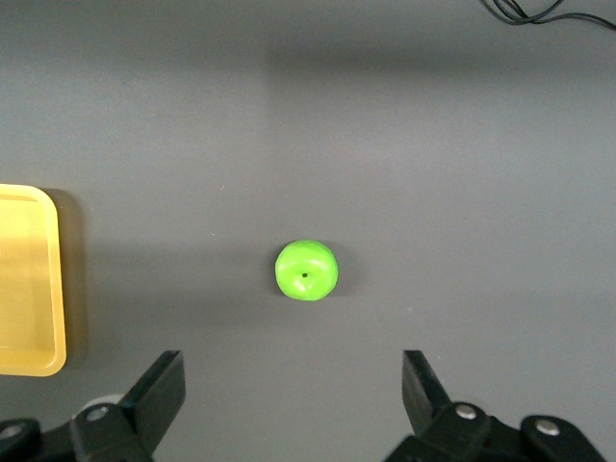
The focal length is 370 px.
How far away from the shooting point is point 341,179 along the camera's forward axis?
0.493 m

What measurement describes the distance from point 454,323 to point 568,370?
0.189 metres

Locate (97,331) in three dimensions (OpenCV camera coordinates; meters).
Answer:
(-0.309, 0.144, 0.537)

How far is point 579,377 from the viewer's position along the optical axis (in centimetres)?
54.6

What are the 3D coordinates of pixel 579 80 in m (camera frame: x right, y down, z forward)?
(0.342, -0.193, 0.469)

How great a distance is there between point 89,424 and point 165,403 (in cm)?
3.3

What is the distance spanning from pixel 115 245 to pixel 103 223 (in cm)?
3.4

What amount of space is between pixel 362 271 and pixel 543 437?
0.426 m

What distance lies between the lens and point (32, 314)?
0.529 m

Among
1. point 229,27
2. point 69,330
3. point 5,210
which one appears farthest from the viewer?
point 69,330

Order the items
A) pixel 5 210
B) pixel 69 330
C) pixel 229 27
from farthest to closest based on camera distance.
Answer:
pixel 69 330
pixel 5 210
pixel 229 27

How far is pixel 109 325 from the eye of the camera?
1.755ft

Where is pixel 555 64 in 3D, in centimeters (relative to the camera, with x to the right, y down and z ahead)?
(30.9, -21.3, 46.5)

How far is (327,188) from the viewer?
49.6cm

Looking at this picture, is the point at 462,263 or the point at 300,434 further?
the point at 300,434

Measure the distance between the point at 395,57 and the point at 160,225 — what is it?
0.378 m

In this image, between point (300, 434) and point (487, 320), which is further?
point (300, 434)

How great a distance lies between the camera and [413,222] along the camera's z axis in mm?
504

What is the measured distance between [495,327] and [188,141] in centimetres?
49.9

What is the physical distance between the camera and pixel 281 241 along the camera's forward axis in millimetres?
509

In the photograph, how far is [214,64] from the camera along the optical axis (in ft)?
1.534

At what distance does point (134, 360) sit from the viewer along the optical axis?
545 mm

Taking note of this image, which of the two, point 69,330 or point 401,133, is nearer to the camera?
point 401,133
